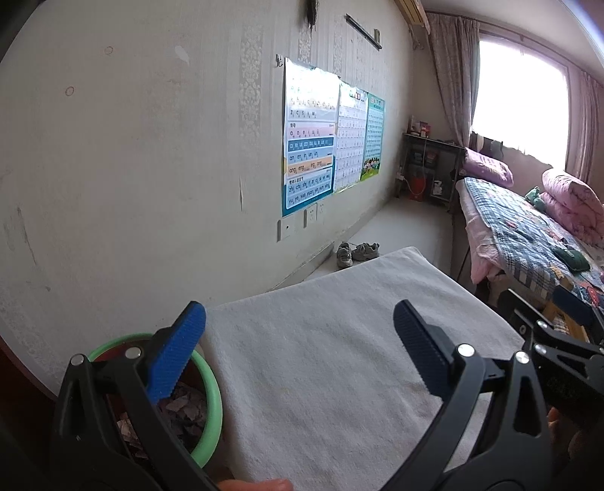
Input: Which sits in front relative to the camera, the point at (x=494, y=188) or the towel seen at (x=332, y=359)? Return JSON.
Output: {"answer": "towel seen at (x=332, y=359)"}
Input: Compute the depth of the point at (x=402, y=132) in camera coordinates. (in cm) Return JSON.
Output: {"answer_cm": 211.0}
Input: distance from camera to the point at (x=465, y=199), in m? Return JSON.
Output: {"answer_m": 1.288}
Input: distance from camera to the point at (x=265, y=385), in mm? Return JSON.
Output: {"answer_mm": 273}
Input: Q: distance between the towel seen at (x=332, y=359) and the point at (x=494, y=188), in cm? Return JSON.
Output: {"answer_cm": 205.5}
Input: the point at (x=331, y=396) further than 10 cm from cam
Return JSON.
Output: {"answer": true}
